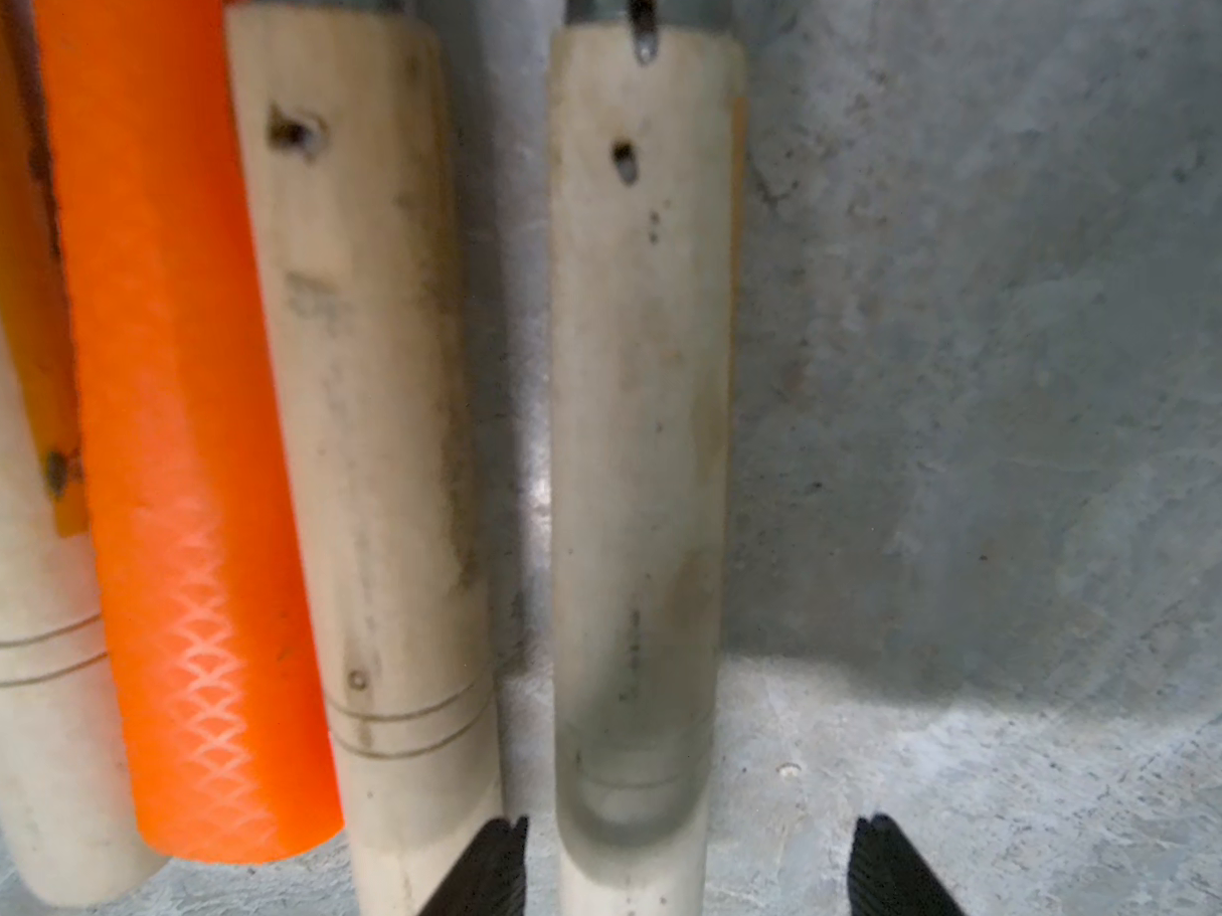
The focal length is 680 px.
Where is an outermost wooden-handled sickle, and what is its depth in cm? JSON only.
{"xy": [647, 58], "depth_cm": 6.4}
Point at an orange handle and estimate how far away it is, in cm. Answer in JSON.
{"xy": [190, 511], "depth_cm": 8.6}
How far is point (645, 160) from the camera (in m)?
0.066
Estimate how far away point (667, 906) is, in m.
0.100
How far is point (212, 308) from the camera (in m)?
0.081
